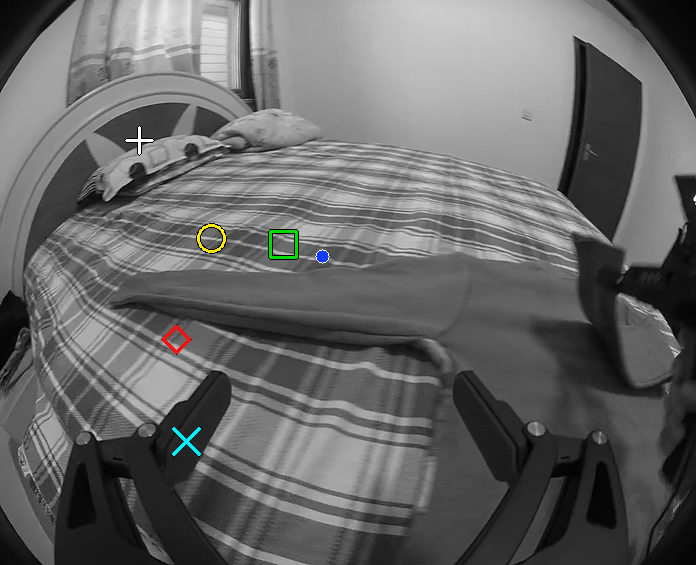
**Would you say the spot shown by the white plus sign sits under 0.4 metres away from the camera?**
No.

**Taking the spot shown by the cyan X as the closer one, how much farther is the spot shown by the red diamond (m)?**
0.152 metres.

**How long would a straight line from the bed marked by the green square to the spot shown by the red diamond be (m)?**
0.199 metres.

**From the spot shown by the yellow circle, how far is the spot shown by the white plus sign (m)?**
1.037 metres.

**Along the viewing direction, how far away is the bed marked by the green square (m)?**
0.362 metres.

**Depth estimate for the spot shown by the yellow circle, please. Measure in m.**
0.381 metres.

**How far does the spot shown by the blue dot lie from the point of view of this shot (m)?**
0.335 metres.

